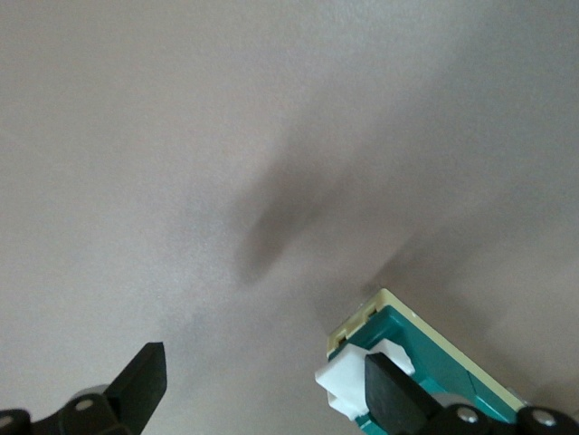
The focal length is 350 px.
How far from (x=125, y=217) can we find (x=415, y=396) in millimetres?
161

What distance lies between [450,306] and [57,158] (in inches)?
8.57

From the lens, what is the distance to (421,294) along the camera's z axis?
0.177 meters

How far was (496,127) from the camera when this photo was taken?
14.9 centimetres

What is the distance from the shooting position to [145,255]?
0.632 feet

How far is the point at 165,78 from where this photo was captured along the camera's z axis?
0.163 meters

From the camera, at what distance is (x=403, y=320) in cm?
16.3

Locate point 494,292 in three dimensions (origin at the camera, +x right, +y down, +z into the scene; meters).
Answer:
(0.100, 0.036, 0.171)

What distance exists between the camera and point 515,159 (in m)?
0.152

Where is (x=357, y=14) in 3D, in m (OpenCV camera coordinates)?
(0.027, -0.084, 0.144)

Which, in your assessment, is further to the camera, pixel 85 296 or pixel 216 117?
pixel 85 296

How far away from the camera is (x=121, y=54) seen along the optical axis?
162 millimetres

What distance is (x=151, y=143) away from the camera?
0.173m

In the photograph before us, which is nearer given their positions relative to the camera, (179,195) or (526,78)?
(526,78)

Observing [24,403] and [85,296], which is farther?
[24,403]

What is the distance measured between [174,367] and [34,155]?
0.471 ft

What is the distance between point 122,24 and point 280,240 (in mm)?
124

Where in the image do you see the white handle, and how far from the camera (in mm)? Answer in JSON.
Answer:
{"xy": [349, 381], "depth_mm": 151}
